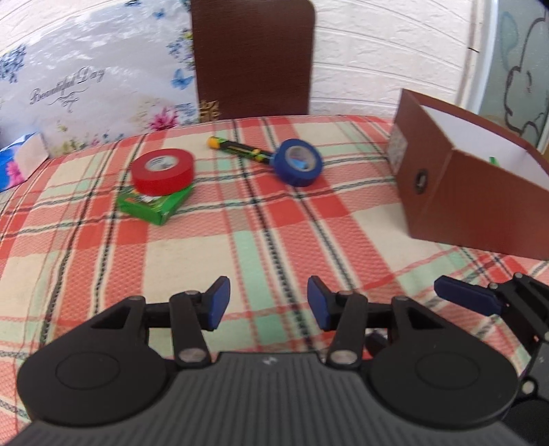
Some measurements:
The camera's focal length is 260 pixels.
Question: To help a person at the camera spot the blue tape roll near (296, 161), should I tell them it's right or left of the red tape roll near (164, 171)? Answer in JSON.
Answer: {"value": "right"}

Question: Suppose the picture is rotated 270 degrees counterclockwise. Is the red tape roll near (164, 171) then in the bottom or top half? Answer in JSON.
Answer: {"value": "top"}

